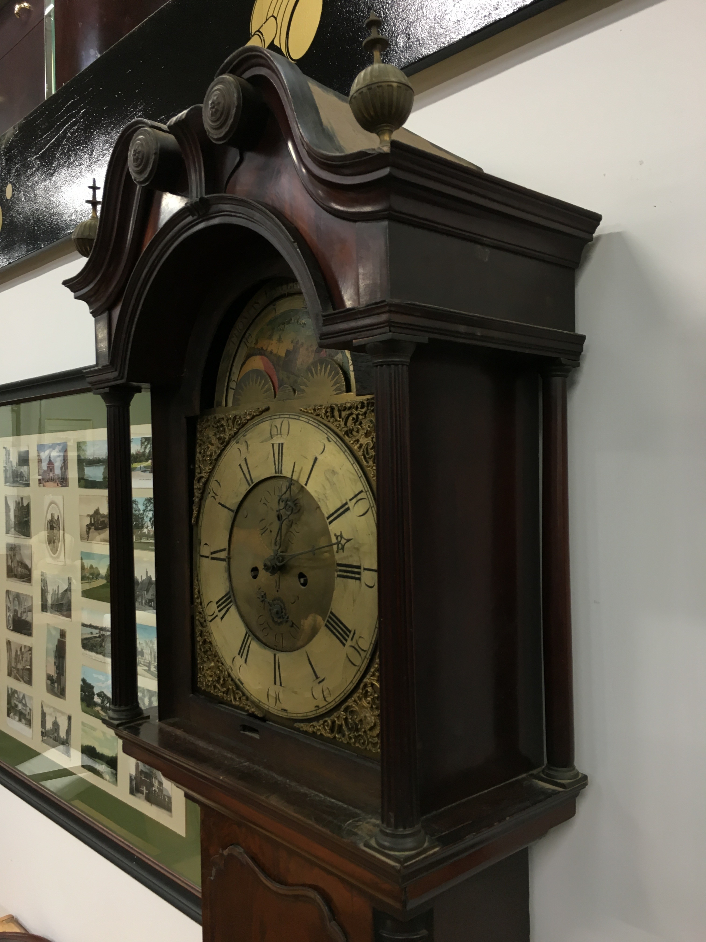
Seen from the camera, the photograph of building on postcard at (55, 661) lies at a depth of 194.8 centimetres.
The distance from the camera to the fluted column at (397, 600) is 92.0 centimetres.
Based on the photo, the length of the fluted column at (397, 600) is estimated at 44.1 centimetres.
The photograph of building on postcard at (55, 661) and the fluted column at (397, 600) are 120.7 centimetres apart.
